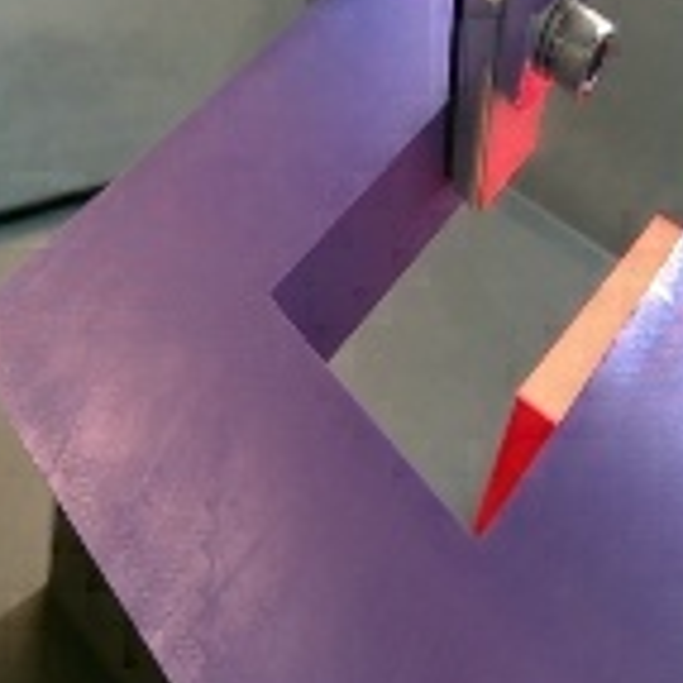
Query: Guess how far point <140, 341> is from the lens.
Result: 10.8 centimeters
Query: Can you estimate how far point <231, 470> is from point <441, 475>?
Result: 21.6 centimeters
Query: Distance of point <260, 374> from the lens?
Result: 10.6 centimeters
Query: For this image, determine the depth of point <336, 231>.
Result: 11.6 centimeters
